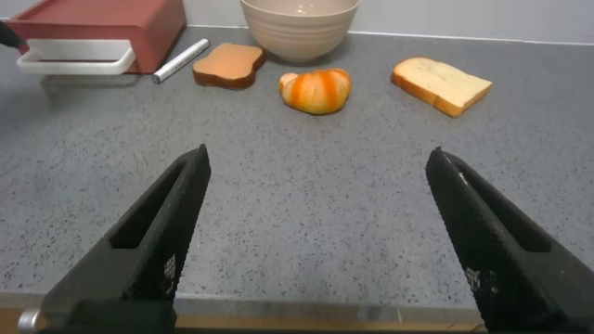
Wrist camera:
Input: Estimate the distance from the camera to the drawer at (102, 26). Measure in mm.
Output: 429 millimeters
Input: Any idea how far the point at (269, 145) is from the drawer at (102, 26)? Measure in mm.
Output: 308 millimeters
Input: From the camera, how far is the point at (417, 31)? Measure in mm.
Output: 607 millimeters
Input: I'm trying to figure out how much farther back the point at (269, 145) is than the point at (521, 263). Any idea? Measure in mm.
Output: 302 millimeters
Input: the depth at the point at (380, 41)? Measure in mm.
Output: 589 millimeters
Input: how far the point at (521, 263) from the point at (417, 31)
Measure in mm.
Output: 647 millimeters
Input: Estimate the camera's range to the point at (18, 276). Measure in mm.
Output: 259 millimeters
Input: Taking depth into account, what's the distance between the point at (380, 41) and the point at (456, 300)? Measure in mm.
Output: 499 millimeters
